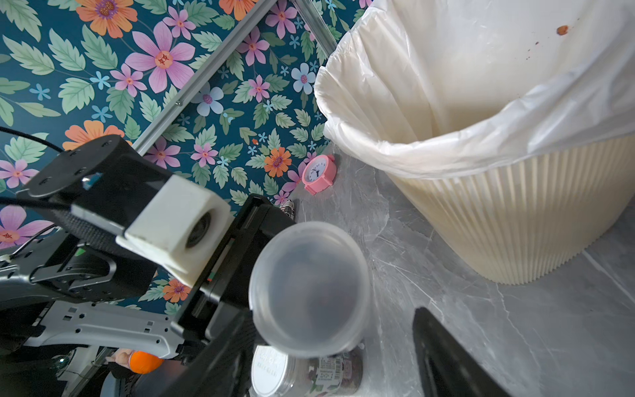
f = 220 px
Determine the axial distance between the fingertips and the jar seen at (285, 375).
7.4cm
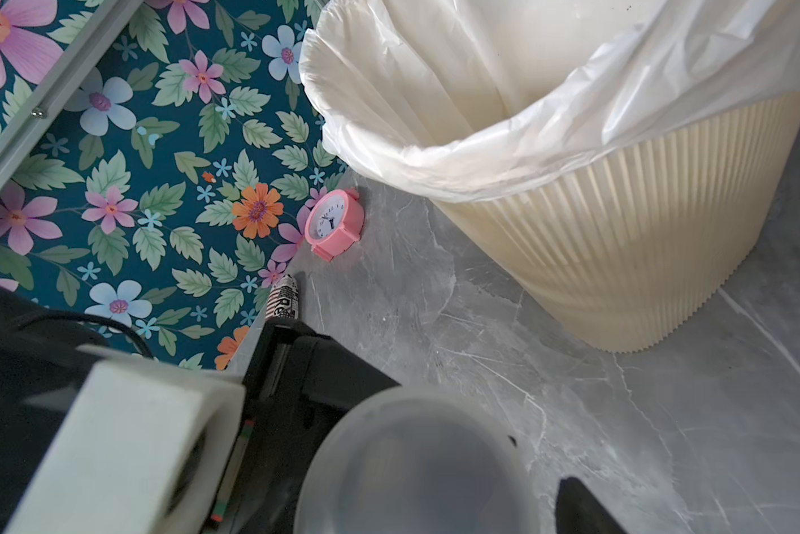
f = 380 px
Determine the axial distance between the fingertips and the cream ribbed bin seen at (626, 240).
11.9cm
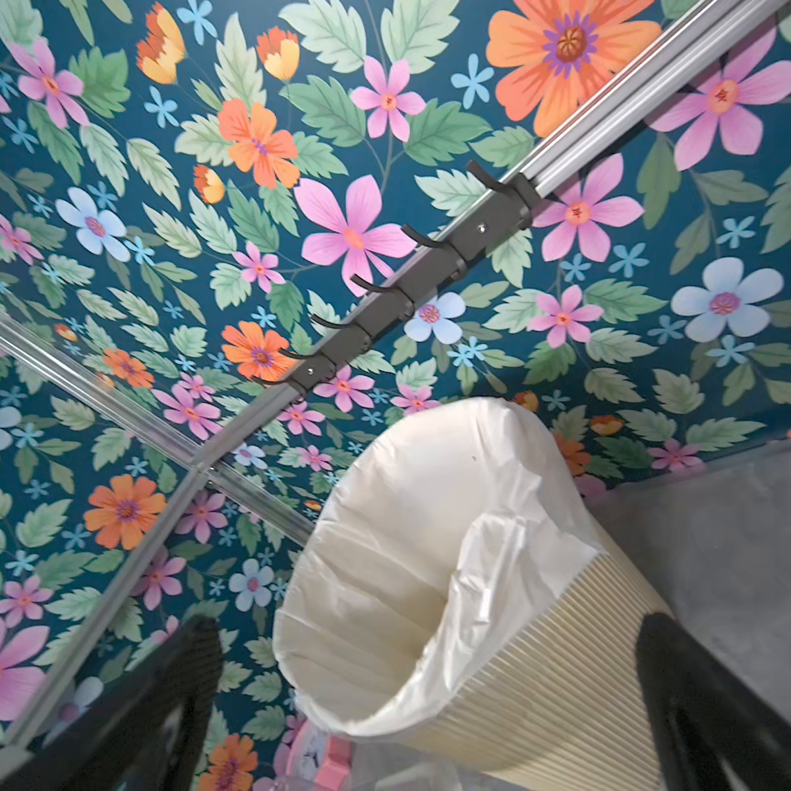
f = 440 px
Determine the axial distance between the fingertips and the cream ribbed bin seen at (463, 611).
11.4cm
